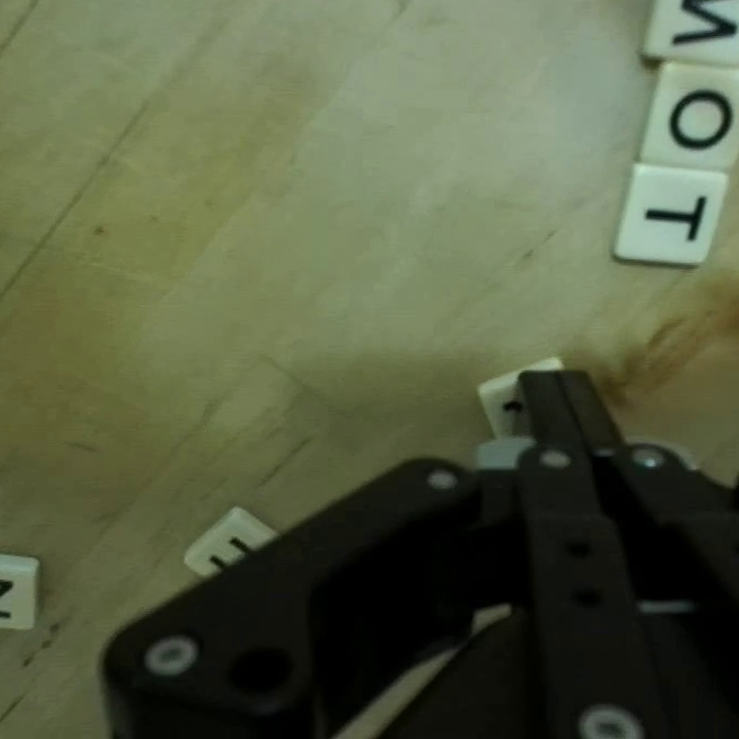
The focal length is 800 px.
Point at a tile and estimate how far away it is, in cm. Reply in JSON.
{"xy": [678, 194], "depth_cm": 15.6}
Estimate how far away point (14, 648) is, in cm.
19.7
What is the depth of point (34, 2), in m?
0.135
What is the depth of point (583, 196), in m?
0.157
